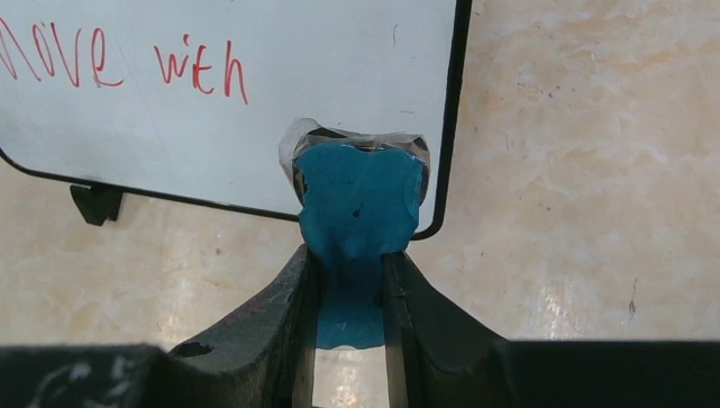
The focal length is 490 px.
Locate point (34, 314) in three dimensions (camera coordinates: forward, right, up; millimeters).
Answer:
(340, -226, -76)

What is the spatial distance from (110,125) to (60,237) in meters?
0.122

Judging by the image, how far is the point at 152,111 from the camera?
0.848 ft

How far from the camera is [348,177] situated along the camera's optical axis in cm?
12.3

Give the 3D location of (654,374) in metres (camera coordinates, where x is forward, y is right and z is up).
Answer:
(0.033, 0.020, -0.012)

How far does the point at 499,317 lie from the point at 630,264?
86mm

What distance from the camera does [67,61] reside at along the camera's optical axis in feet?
0.807

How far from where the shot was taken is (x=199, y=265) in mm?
329

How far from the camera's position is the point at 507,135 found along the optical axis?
0.315 metres

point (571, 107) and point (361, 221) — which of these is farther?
point (571, 107)

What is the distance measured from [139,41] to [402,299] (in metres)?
0.194

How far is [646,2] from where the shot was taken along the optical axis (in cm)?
31.7

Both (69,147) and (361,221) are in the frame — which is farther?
(69,147)

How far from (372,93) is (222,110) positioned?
0.079 m

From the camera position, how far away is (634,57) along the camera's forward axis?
312 mm

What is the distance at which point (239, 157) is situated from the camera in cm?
26.9

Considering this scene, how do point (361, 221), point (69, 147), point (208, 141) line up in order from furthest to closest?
point (69, 147), point (208, 141), point (361, 221)

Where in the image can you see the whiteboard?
(230, 16)
